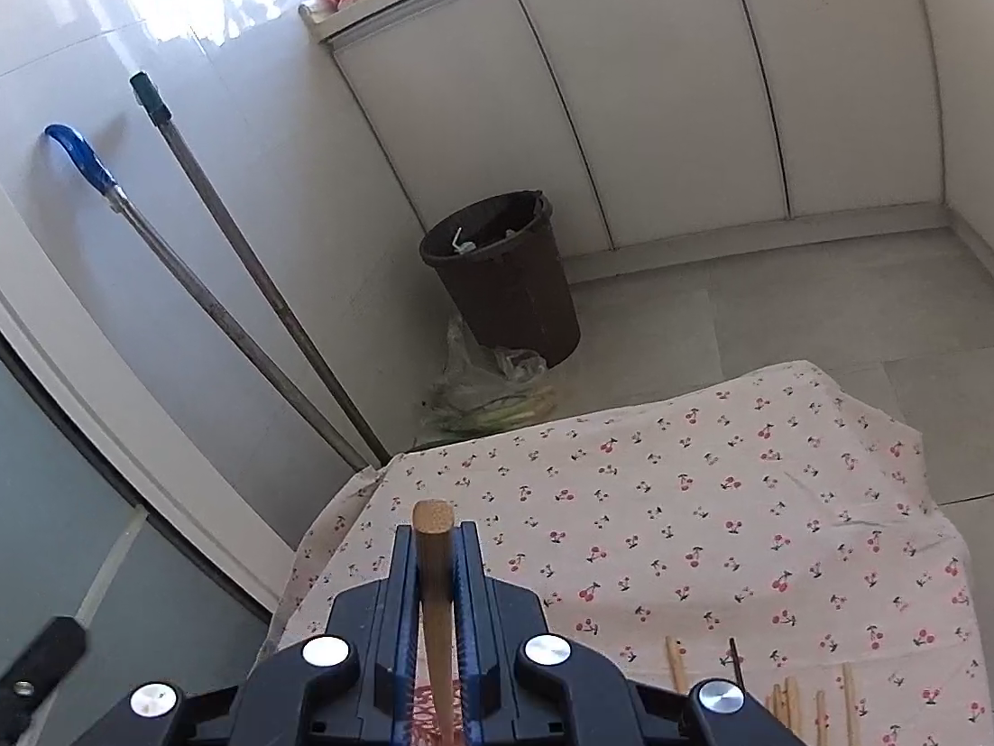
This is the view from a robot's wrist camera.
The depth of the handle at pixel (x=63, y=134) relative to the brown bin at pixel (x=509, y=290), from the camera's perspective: closer.
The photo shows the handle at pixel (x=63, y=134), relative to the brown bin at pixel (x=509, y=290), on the left.
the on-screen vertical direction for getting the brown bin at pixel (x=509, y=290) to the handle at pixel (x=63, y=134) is up
